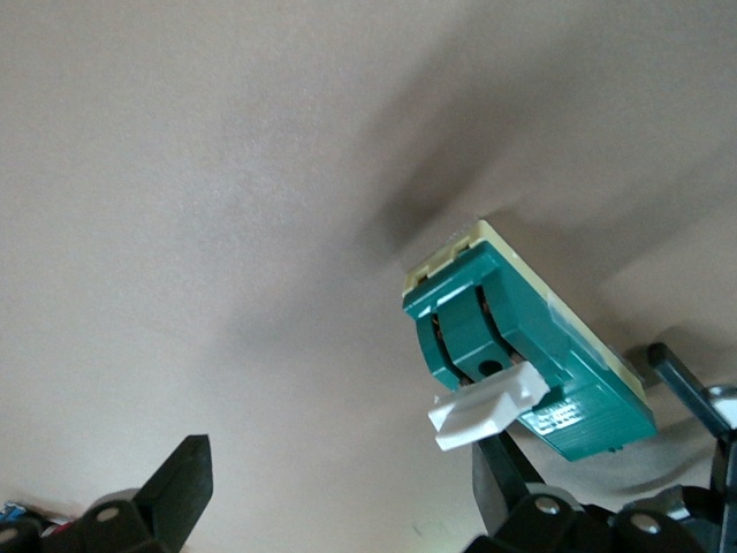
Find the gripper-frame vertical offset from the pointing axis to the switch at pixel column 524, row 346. Up: 3.7cm.
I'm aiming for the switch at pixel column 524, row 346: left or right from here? Right.
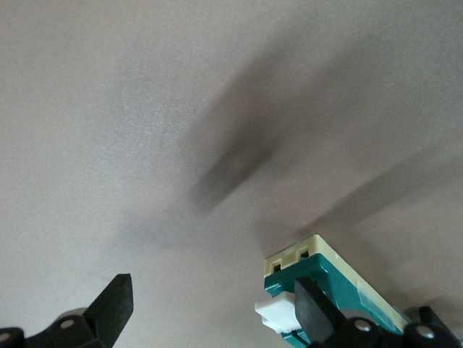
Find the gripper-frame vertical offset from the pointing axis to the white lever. Down: 2.0cm.
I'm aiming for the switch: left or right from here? Right.
